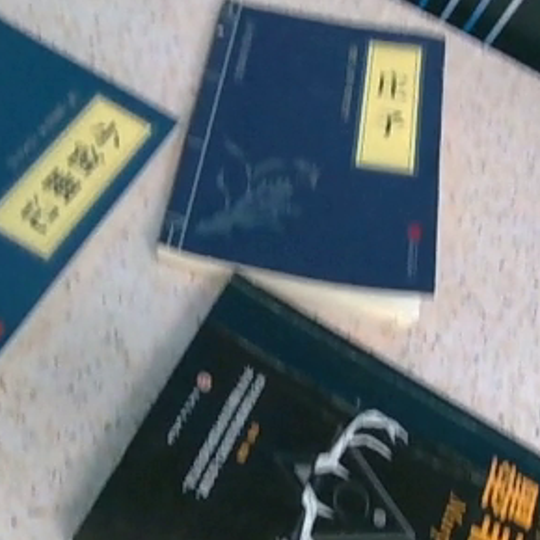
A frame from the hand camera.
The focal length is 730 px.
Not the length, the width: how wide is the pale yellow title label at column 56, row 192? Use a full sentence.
The pale yellow title label at column 56, row 192 measures 3.3 cm across.
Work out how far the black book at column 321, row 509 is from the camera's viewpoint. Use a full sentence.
By my estimate, the black book at column 321, row 509 is 30.2 cm from the camera.
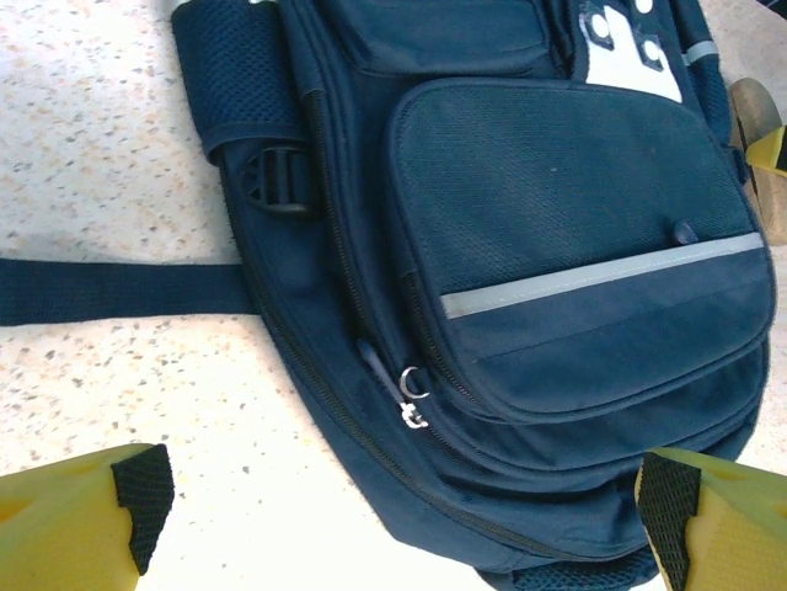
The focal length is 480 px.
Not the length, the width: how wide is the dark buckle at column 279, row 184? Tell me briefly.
The dark buckle at column 279, row 184 measures 3.1 cm across.
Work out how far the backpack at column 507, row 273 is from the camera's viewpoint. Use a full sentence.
By my estimate, the backpack at column 507, row 273 is 21.1 cm from the camera.
